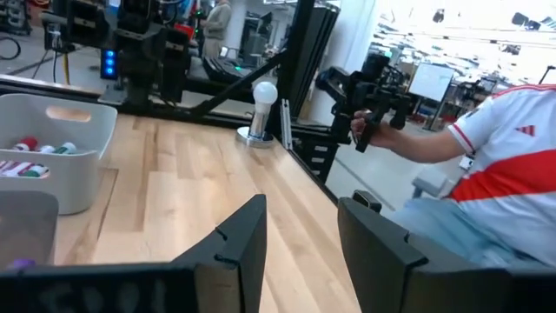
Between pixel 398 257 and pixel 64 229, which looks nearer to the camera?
pixel 398 257

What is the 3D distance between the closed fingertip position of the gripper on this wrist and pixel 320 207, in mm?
455

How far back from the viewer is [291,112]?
904mm

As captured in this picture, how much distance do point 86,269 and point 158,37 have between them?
57.1cm

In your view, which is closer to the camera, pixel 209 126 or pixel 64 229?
pixel 64 229

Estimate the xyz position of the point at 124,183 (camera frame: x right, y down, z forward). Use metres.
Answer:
(-0.249, 0.038, 0.447)

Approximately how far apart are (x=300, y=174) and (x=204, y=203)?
287mm

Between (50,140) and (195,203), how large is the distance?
273mm

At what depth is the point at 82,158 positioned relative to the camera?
31.2cm

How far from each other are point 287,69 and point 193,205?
525 mm

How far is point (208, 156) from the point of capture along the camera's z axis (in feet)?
2.082

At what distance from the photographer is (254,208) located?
0.303ft

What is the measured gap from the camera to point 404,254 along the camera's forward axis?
0.064m

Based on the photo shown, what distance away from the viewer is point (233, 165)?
62.2cm

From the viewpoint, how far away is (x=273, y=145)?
32.66 inches

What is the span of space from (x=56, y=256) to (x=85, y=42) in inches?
13.90

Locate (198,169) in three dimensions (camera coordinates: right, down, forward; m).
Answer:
(-0.163, 0.021, 0.558)

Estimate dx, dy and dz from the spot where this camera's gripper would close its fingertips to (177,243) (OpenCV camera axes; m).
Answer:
(-0.141, 0.087, 0.246)

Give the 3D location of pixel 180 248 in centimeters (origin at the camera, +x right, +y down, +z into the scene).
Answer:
(-12.5, 11.1, 34.9)

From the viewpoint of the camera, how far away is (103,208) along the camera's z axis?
379 mm

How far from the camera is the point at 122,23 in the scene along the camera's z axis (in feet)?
1.563

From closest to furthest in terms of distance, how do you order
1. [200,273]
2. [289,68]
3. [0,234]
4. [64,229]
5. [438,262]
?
[200,273] < [438,262] < [0,234] < [64,229] < [289,68]

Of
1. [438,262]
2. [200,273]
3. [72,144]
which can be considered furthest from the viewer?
[72,144]

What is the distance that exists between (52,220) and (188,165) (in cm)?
29.5

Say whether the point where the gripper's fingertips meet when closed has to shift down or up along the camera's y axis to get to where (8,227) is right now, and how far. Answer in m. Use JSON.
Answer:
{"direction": "down", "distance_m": 0.046}

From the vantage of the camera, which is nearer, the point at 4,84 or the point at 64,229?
the point at 64,229

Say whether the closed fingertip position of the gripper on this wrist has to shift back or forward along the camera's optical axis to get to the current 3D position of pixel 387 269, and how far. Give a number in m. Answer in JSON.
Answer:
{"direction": "back", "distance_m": 0.041}
